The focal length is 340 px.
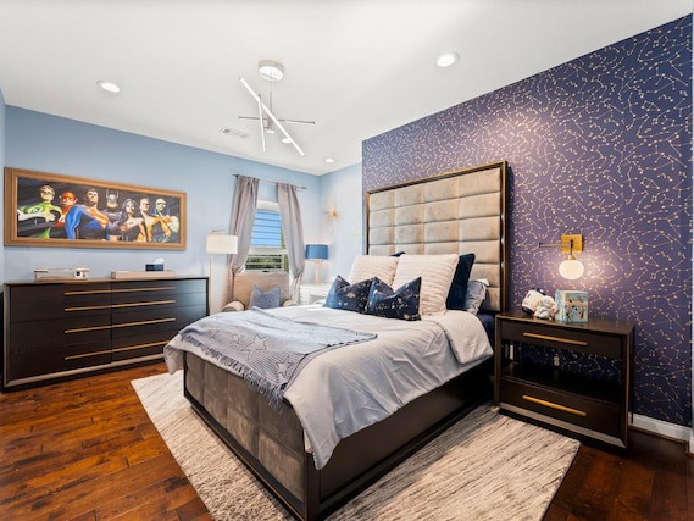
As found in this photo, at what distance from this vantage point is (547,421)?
2.29 meters

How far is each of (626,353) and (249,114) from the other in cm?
368

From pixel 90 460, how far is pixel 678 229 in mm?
3839

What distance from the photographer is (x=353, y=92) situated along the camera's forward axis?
9.93 ft

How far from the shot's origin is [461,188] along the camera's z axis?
125 inches

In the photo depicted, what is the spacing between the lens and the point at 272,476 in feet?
5.43

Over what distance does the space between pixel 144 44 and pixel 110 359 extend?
114 inches

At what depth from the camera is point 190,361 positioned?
2.53 meters

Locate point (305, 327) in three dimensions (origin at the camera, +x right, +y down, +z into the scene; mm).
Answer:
(-270, 434, 2182)

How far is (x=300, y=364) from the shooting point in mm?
1546

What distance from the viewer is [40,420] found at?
94.6 inches

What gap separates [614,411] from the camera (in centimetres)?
202

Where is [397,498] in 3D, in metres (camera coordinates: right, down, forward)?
(0.24, 1.14, 1.62)

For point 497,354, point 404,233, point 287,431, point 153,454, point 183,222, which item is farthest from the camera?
point 183,222

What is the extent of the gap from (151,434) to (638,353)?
10.9ft

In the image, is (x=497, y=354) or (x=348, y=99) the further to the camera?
(x=348, y=99)

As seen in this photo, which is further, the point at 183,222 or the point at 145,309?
the point at 183,222

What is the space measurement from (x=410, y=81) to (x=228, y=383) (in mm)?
2701

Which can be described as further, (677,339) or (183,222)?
(183,222)

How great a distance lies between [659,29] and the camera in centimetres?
222

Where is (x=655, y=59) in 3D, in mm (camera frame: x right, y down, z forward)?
(2039, -1331, 2241)

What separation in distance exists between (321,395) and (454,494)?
0.88m

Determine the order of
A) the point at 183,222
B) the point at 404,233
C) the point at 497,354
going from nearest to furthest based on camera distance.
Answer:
1. the point at 497,354
2. the point at 404,233
3. the point at 183,222
